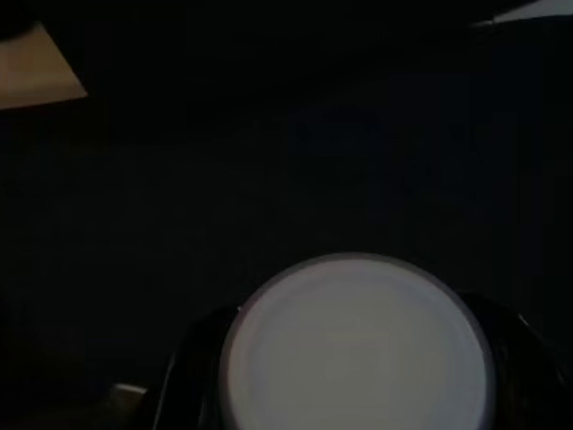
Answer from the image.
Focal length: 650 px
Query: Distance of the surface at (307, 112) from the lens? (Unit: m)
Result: Its depth is about 0.682m.
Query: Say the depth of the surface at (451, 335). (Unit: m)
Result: Looks like 0.082m.
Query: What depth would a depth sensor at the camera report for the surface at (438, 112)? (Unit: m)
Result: 0.690m.
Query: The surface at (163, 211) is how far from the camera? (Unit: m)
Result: It's about 0.658m away.
